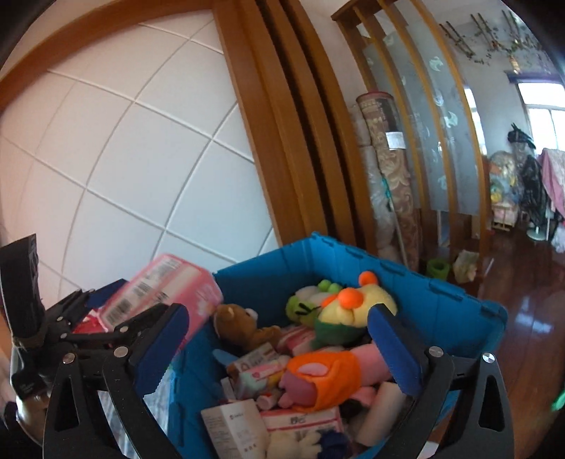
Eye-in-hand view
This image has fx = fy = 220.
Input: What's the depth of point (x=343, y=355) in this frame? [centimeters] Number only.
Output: 26.1
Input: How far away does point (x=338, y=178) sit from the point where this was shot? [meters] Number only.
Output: 0.884
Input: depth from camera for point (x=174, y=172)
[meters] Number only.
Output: 0.765
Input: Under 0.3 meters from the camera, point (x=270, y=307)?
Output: No.
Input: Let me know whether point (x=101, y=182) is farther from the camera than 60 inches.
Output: No.
